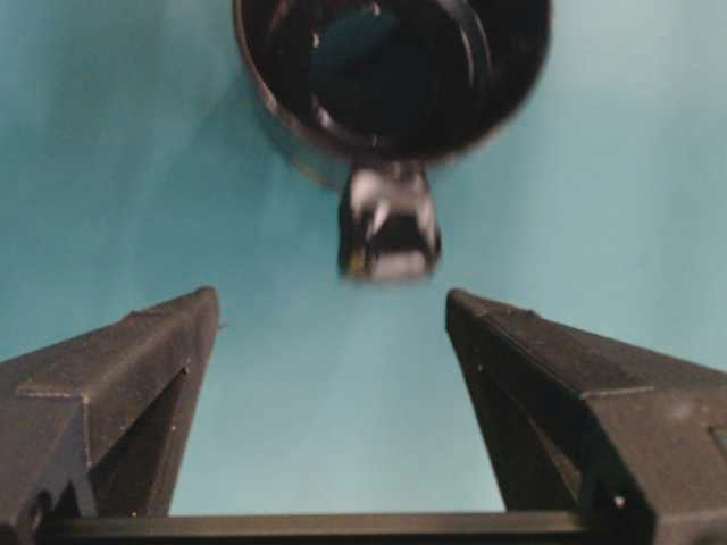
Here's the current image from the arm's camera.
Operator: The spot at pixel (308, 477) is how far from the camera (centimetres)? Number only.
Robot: 21.3
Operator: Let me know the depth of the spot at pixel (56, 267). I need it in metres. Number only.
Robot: 0.210
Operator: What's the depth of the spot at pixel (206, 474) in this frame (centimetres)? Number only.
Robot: 21.0
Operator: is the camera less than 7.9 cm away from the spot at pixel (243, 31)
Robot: no
